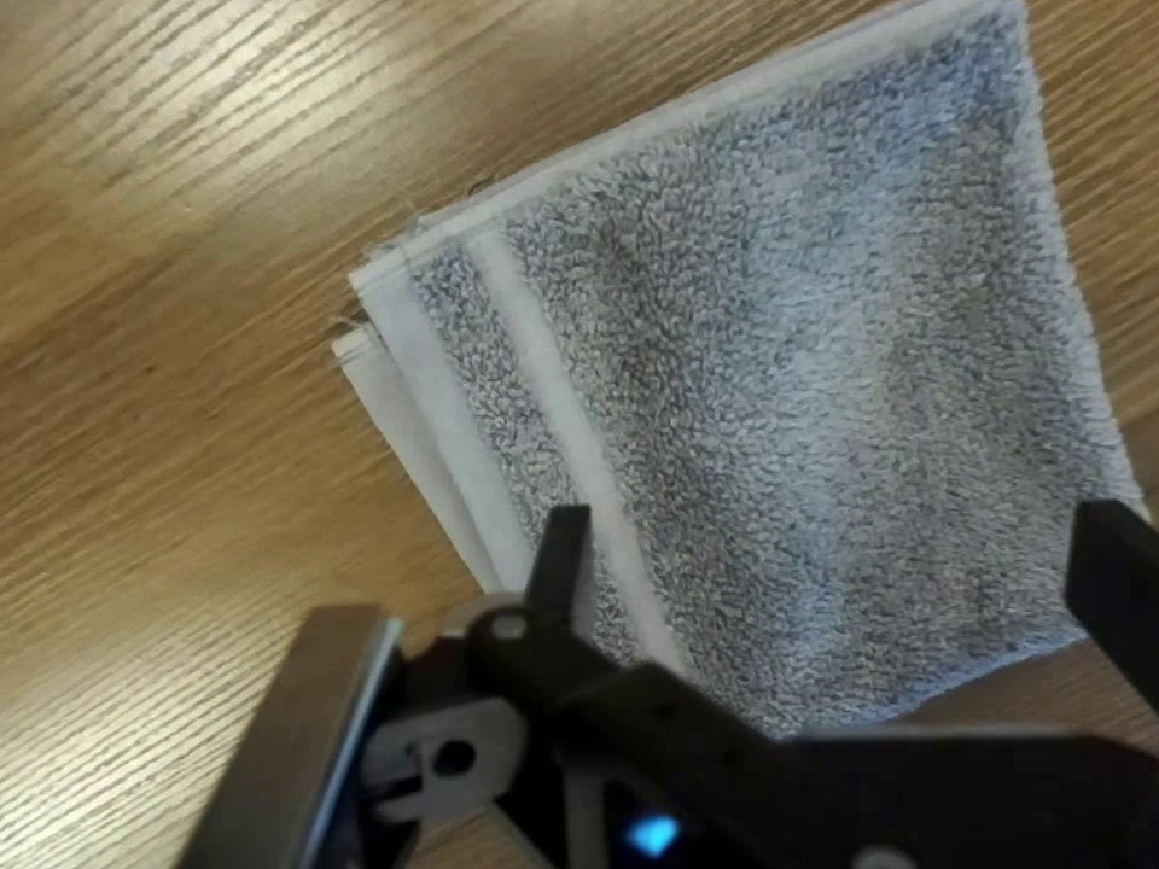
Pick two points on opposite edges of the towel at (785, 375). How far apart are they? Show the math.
Real span ≈ 17.3 cm
Edges: (670, 104), (924, 699)
Span in the image = √((924 − 670)² + (699 − 104)²) = 647 px
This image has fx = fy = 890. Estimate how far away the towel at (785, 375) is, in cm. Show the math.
Distance = focal length × real span / span in the image = 890 × 17.3 / 647 = 23.8 cm
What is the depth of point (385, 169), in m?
0.219
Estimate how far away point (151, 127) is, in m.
0.216
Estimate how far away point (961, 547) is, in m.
0.238
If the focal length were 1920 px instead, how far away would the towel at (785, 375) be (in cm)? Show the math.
Distance = focal length × real span / span in the image = 1920 × 17.3 / 647 = 51.3 cm
